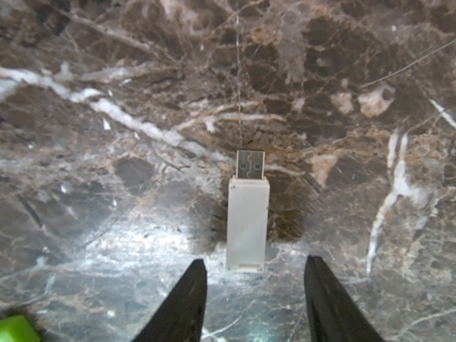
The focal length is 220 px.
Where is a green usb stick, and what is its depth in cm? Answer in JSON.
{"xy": [8, 329], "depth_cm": 10.0}
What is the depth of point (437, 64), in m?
0.098
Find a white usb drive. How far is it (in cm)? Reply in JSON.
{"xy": [247, 221], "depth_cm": 9.7}
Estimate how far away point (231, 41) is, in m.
0.090
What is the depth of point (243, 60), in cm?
9.2
